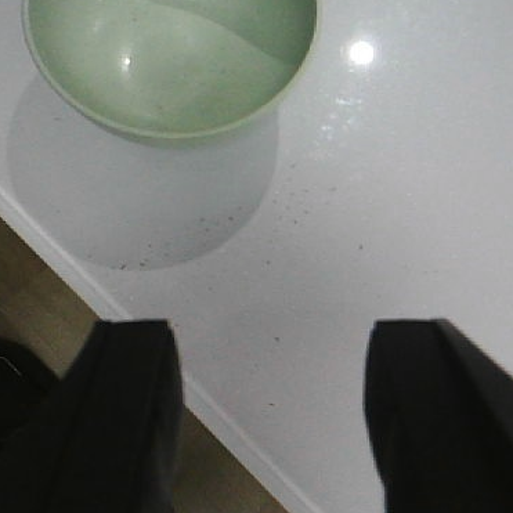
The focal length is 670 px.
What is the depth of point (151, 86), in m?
0.340
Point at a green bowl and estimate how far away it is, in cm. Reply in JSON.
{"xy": [172, 7], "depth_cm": 34.8}
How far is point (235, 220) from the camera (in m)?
0.328
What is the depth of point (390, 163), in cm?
34.1
